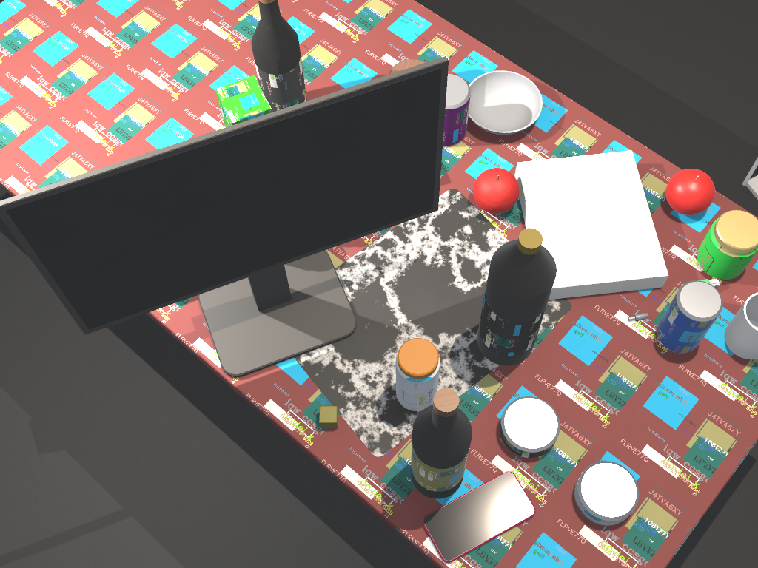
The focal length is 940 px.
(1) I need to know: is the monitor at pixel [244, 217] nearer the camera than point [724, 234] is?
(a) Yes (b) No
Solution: a
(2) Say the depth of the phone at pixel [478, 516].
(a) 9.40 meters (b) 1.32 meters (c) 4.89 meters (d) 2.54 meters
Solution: b
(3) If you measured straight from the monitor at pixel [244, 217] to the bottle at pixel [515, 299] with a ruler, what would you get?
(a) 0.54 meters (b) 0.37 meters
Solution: b
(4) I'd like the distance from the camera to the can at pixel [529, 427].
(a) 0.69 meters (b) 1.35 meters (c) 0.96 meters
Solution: b
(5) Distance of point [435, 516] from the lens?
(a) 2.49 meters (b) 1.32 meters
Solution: b
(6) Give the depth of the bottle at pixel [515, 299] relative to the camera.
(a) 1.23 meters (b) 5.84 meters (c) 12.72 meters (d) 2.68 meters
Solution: a
